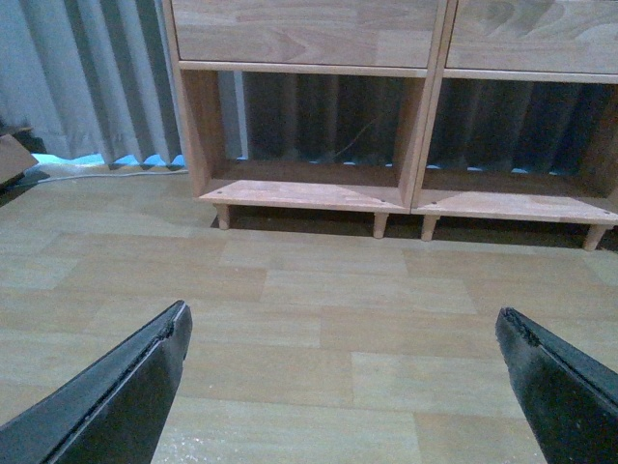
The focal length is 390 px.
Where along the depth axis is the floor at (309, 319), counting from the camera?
About 83.1 cm from the camera.
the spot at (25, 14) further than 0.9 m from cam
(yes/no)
yes
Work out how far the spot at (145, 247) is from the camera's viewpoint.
About 103.7 cm from the camera.
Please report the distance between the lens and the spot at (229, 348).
76.1 cm, roughly.
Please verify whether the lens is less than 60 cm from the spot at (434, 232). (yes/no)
no
